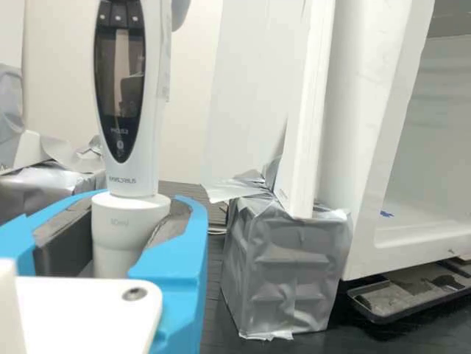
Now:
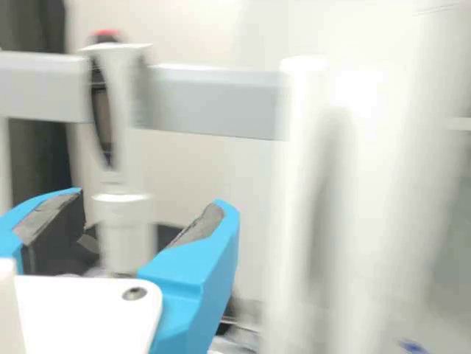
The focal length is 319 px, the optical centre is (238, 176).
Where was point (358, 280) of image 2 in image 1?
[373, 84]
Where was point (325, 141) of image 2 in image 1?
out of view
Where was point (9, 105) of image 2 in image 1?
out of view
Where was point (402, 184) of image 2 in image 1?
out of view
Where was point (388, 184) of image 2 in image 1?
out of view
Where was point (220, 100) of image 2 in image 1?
out of view
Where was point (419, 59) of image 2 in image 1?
out of view
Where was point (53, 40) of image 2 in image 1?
out of view
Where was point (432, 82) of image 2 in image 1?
out of view
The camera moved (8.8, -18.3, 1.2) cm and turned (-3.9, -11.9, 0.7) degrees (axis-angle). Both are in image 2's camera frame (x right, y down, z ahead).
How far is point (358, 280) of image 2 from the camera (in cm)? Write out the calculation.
Match in image 1: (373, 84)
Lens distortion: small
Corrected for the turn = (373, 84) rotated by (3.9, 11.9, -0.7) degrees = (463, 44)
Parallax in y = 44 - 280 = -236 px
Pixels from centre = 44 - 176 = -132 px
Depth = (focal length * move down - pixels from centre * move ahead) / parallax = (319 * (-18.3) - (-132) * 1.2) / (-236) = (-5837.7 - (-158.4)) / (-236) = -5679.3 / (-236) = 24.1 cm
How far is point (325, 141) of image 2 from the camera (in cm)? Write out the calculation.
Match in image 1: out of view, so can't triangulate
Depth: about 27.3 cm
